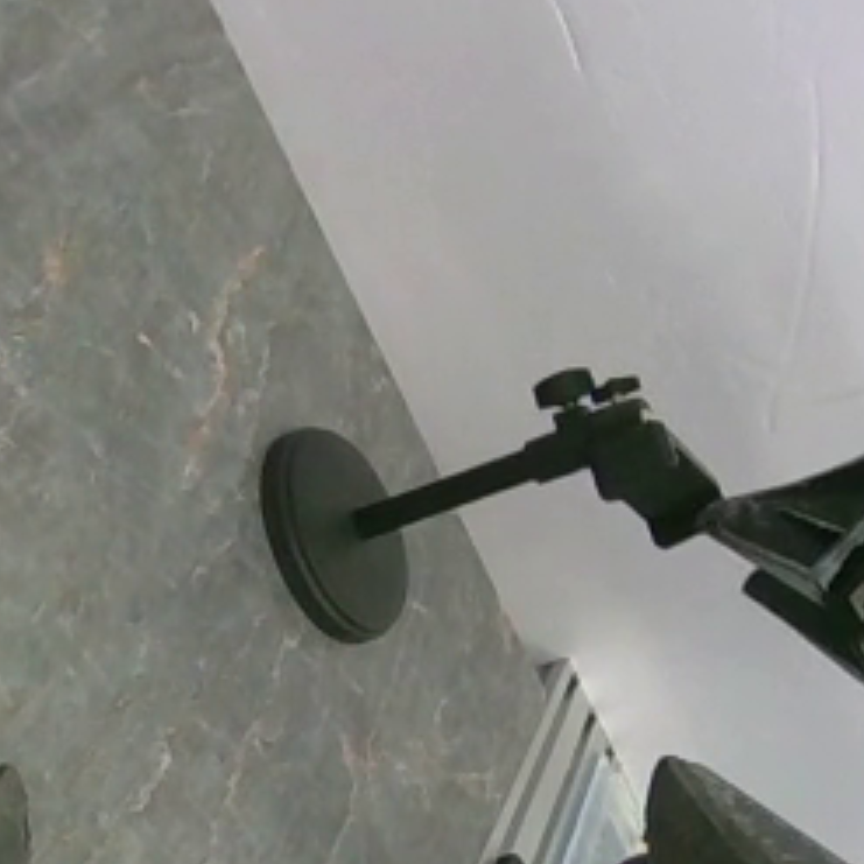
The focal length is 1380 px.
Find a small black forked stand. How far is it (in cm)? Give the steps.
Position in the image: (334, 515)
Edge pixels: (273, 555), (663, 429)
Span in pixels = sqrt((663 - 273)^2 + (555 - 429)^2) = 410 px
Real span ≈ 18.8 cm
Distance = focal length * real span / span in pixels = 1380 * 18.8 / 410 = 63.3 cm
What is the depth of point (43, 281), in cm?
56.1
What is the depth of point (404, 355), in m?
0.86
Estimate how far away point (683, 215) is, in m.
0.77
